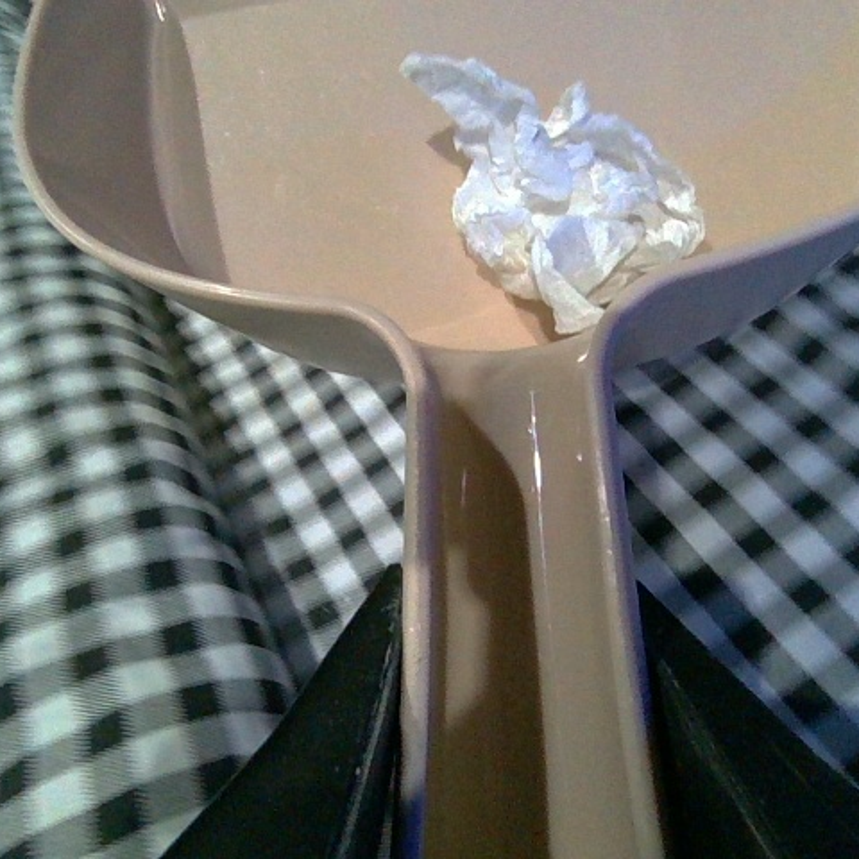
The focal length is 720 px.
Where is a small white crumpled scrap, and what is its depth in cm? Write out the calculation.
Position in the image: (562, 188)
Endpoints: (464, 239), (591, 111)
Size in the image = sqrt((591 - 464)**2 + (239 - 111)**2) = 180 px
Actual size ~ 4.3 cm
Depth = focal length * actual size / size in the image = 720 * 4.3 / 180 = 17.2 cm
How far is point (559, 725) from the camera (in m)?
0.09
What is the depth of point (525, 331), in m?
0.16
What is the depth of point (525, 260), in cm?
15.7
